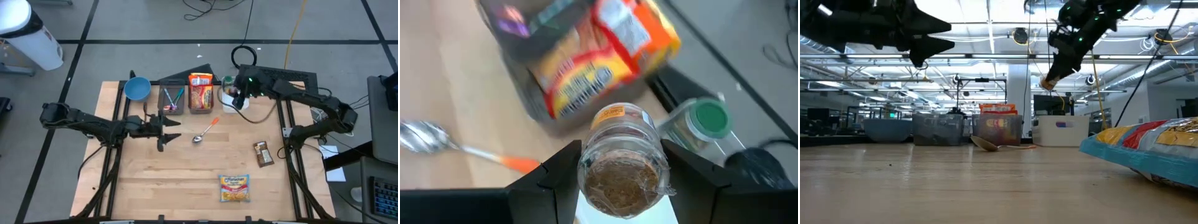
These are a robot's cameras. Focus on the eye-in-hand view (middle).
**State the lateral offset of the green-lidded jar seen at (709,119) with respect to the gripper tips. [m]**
0.100m right.

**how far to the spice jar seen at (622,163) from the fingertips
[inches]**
Approx. 1.2in.

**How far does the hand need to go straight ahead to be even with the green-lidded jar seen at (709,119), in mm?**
Approx. 91mm.

